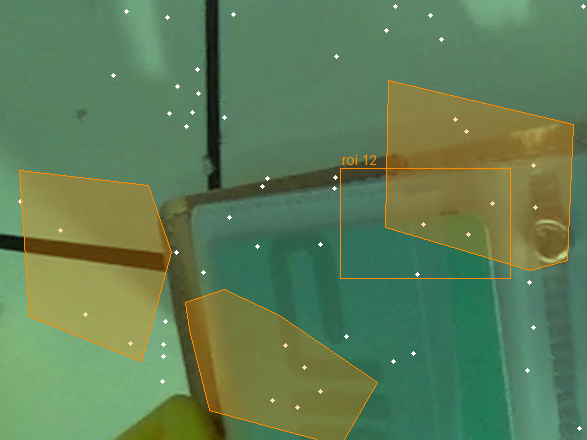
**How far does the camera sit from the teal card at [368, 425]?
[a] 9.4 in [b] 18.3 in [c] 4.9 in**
[c] 4.9 in

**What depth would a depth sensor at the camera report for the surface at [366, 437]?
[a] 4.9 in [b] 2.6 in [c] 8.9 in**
[a] 4.9 in

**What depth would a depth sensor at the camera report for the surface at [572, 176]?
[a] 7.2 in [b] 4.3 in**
[b] 4.3 in

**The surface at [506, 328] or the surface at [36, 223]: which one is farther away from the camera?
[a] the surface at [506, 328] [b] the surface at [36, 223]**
[b] the surface at [36, 223]

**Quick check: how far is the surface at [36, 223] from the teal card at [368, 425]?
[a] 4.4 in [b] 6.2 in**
[a] 4.4 in

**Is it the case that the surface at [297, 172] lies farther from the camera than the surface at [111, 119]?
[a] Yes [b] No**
[b] No

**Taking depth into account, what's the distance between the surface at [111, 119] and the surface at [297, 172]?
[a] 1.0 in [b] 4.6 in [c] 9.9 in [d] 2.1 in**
[d] 2.1 in

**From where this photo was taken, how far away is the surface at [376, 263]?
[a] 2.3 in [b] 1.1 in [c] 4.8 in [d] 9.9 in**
[c] 4.8 in

